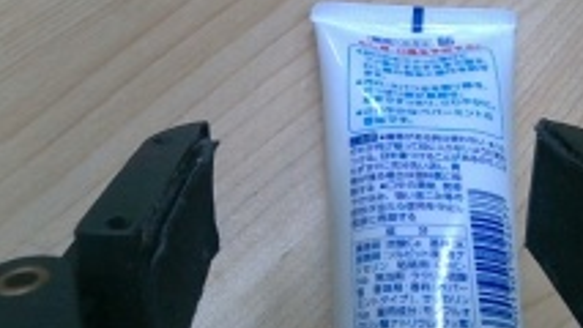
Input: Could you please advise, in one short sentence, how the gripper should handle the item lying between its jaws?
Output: Please close the jaws gently on its sides so that its contents aren't squeezed out.
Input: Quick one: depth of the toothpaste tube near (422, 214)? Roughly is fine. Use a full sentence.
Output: The distance between the lens and the toothpaste tube near (422, 214) is 14 centimetres.
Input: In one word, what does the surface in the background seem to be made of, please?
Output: Wood
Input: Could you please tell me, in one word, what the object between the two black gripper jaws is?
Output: Tube
